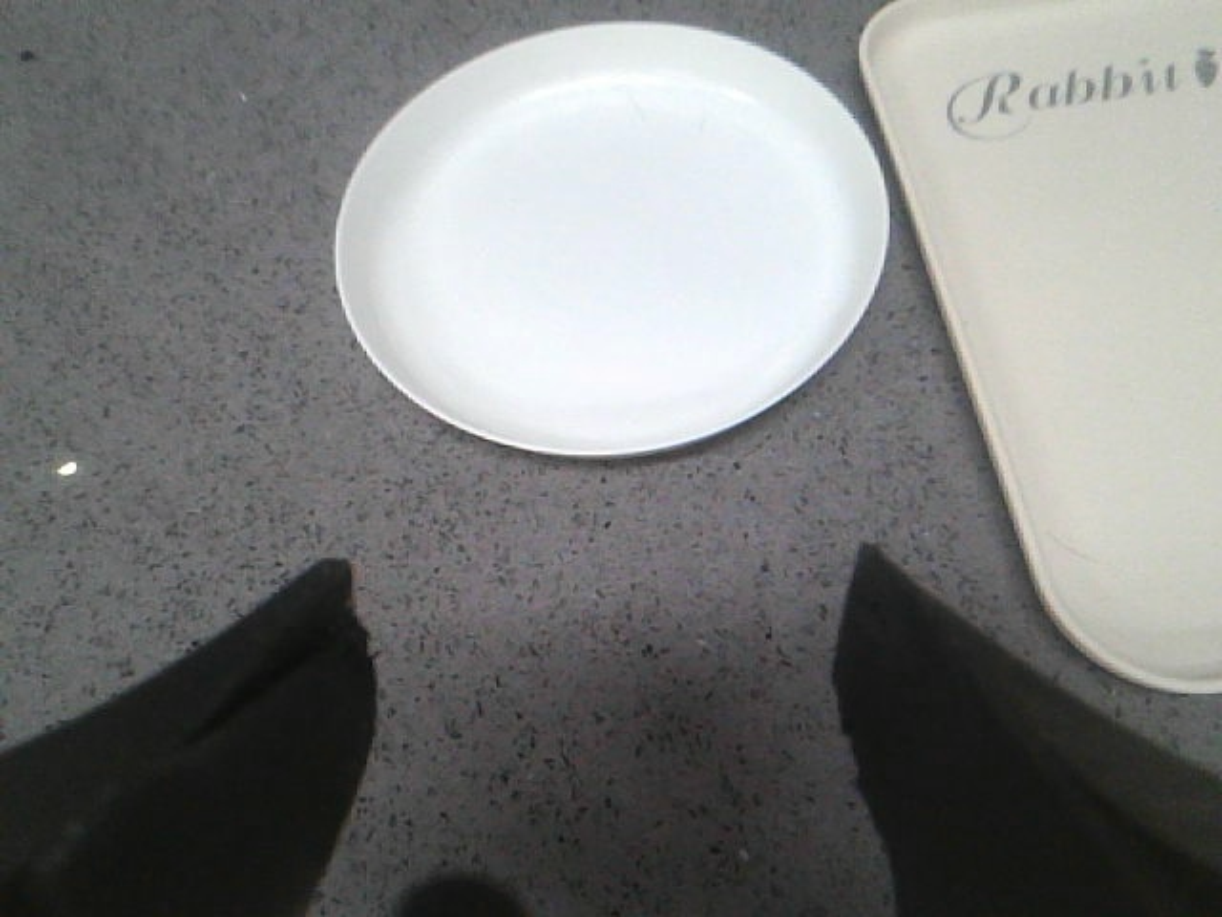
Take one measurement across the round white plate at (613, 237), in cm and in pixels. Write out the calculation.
Physical span: about 18.2 cm
Edges: (337, 239), (884, 239)
Apparent span = 884 - 337 = 547 px
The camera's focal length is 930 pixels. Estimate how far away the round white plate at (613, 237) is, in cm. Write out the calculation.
Distance from the camera = focal length * physical span / apparent span = 930 * 18.2 / 547 = 30.9 cm
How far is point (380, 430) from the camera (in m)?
0.304
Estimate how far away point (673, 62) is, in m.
0.361
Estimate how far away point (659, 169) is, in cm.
34.8
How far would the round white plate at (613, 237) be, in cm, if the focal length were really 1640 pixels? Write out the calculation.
Distance from the camera = focal length * physical span / apparent span = 1640 * 18.2 / 547 = 54.6 cm
